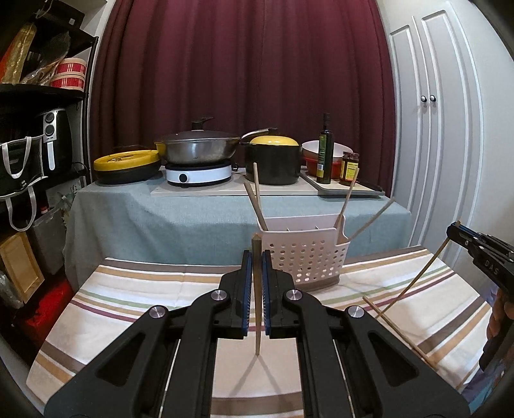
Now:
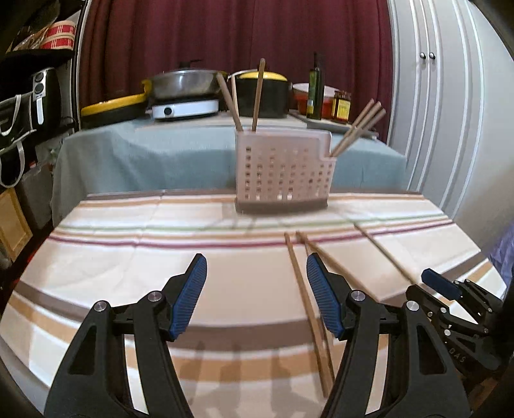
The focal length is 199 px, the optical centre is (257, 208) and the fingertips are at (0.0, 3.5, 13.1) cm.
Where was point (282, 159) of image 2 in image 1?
[302, 251]
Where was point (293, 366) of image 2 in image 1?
out of view
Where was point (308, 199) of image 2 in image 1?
[323, 279]
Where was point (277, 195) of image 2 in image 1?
[296, 279]
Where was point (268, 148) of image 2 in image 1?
[289, 243]
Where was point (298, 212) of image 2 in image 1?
[314, 290]
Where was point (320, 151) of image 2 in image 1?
[335, 240]
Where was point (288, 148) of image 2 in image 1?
[307, 241]
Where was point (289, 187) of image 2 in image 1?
[307, 272]
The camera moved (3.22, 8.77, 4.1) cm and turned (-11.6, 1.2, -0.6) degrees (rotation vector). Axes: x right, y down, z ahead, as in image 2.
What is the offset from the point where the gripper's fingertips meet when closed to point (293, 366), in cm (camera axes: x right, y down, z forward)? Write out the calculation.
Match in image 1: out of view, so can't triangulate
Depth: about 14.2 cm
Right of the camera: about 3.4 cm
Down from the camera: about 15.0 cm
Offset = (right, down, depth) - fingertips = (3.4, 15.0, 14.2) - (0.0, 3.5, 13.1) = (3.4, 11.5, 1.1) cm
Is that point where the fingertips would close? no
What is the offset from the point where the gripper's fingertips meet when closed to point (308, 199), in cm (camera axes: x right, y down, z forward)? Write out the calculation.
Match in image 1: (323, 279)
Lens distortion: too large to triangulate
Depth: about 37.2 cm
Right of the camera: about 9.8 cm
Down from the camera: about -1.7 cm
Offset = (right, down, depth) - fingertips = (9.8, -1.7, 37.2) - (0.0, 3.5, 13.1) = (9.8, -5.2, 24.1) cm
Is that point where the fingertips would close? no
